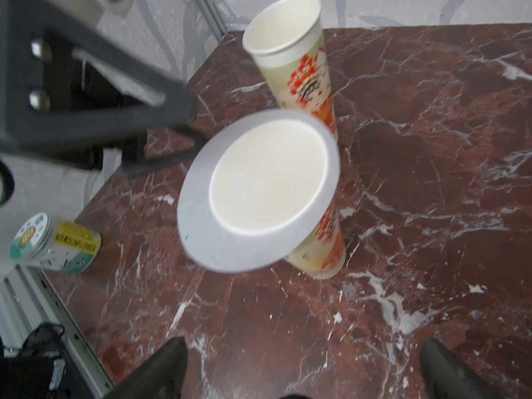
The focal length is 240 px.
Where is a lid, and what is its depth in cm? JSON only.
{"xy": [263, 175], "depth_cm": 16.4}
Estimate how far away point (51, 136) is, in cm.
11.0
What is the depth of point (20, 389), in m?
0.303
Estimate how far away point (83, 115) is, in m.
0.115
